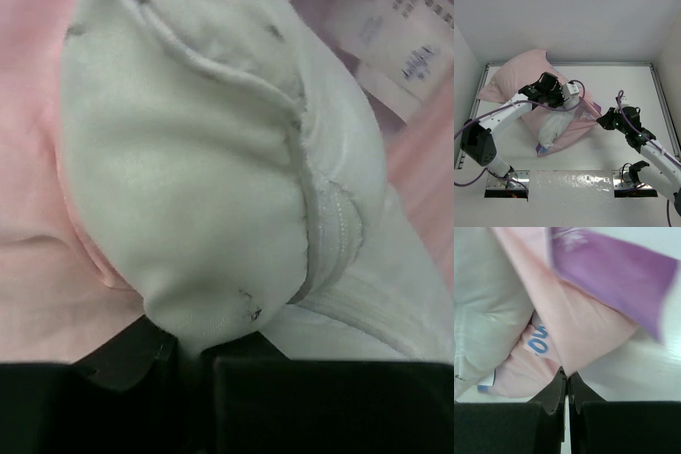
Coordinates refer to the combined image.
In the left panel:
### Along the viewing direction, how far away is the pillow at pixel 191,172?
3.6in

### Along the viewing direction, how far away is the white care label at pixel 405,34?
10.6in

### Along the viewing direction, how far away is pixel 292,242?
4.0in

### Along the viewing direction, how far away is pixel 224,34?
3.5in

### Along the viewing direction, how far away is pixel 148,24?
3.5in

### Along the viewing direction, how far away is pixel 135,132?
3.7in

